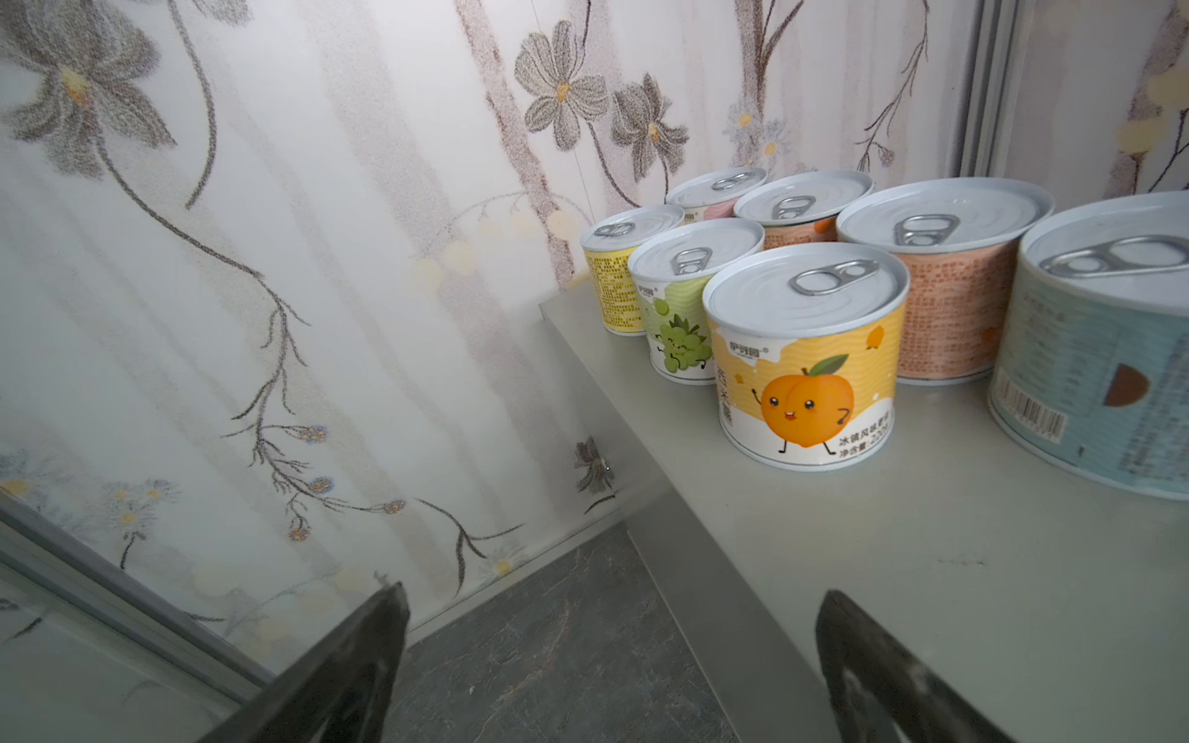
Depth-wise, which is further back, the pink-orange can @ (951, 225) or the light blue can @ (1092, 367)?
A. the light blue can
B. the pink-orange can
B

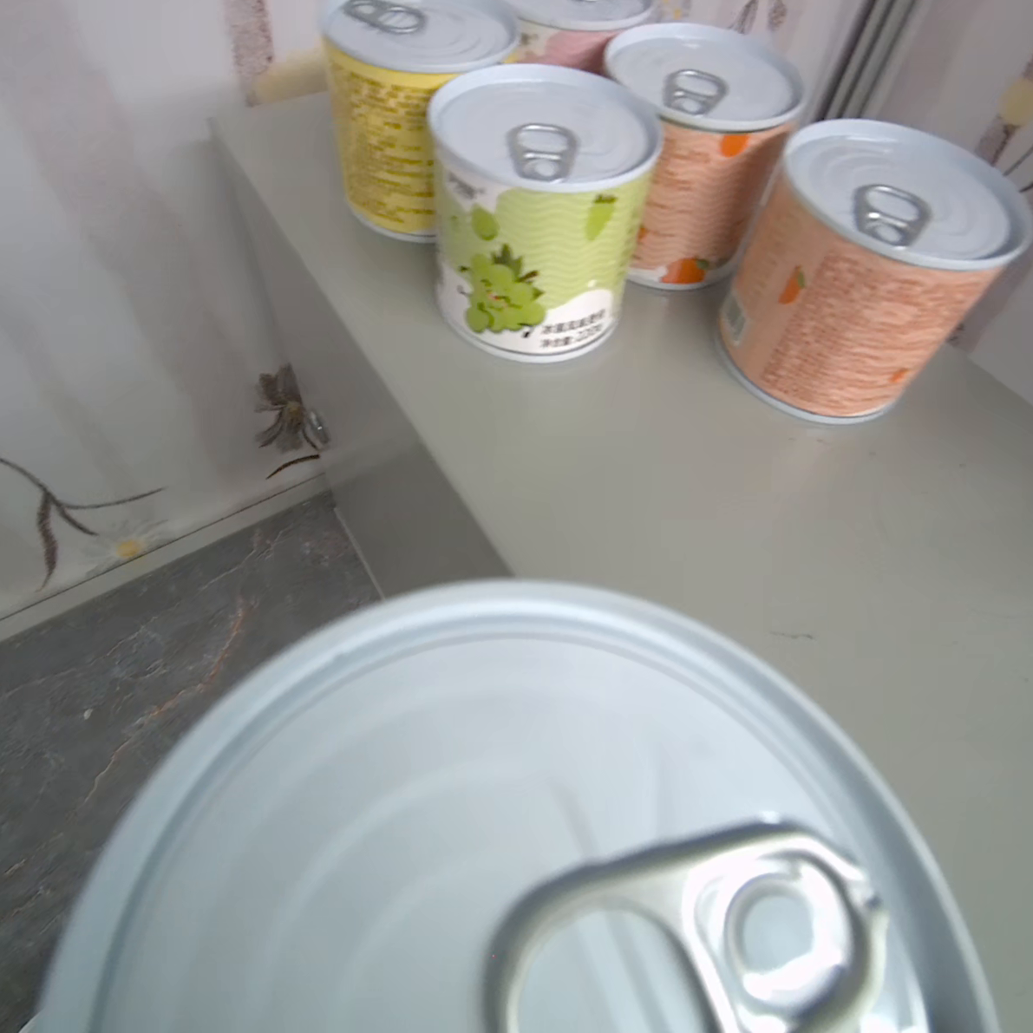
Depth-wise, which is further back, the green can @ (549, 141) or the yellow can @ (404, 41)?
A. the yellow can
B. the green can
A

